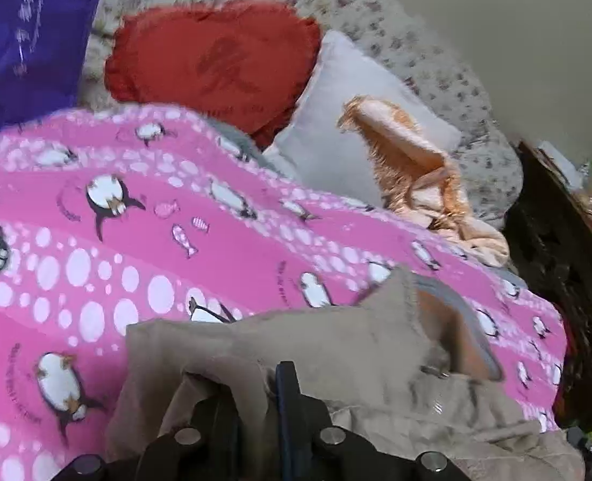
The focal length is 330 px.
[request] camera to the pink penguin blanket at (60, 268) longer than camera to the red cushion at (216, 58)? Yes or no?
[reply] no
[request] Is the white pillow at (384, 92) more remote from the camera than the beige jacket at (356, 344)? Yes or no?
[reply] yes
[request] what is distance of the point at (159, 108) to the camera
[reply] Around 36.5 centimeters.
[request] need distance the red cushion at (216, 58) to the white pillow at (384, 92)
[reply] Roughly 33.3 centimeters.
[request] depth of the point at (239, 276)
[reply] About 23.3 centimeters from the camera.
